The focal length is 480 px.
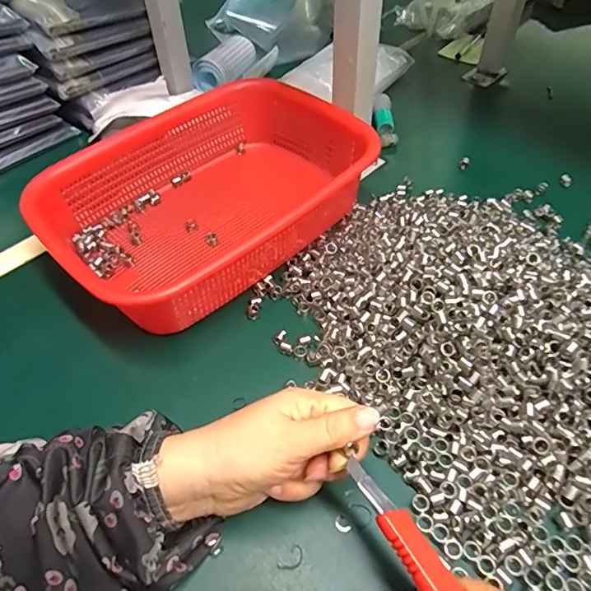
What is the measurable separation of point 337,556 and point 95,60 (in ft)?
1.976

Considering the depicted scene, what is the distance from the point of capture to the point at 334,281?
1.307 ft

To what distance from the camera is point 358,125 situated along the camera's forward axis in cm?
43.6

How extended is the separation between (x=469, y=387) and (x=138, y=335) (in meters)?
0.260

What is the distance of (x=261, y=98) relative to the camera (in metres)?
0.511

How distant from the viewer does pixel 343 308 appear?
0.385 m

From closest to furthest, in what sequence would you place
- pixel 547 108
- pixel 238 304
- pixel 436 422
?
pixel 436 422
pixel 238 304
pixel 547 108

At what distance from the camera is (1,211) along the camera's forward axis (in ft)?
1.955

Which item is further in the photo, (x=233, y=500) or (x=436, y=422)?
(x=436, y=422)

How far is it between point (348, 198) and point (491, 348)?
207 mm

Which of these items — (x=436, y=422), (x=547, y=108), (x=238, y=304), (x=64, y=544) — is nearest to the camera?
(x=64, y=544)

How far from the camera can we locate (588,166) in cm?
57.9

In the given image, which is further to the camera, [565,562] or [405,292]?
[405,292]

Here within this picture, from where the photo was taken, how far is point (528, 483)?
300 millimetres

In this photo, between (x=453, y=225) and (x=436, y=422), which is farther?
(x=453, y=225)

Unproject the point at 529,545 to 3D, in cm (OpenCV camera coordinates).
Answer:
(13.6, 14.5, 27.6)

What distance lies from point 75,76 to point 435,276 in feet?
1.634

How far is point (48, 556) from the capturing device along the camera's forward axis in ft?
0.770

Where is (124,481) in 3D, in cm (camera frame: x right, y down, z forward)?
(-8.6, 9.3, 23.9)

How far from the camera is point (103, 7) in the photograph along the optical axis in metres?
0.580

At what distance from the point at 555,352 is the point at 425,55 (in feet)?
1.947

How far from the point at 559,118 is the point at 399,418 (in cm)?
52.1

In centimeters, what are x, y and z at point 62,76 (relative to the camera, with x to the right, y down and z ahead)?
(-27.7, -26.1, 56.8)
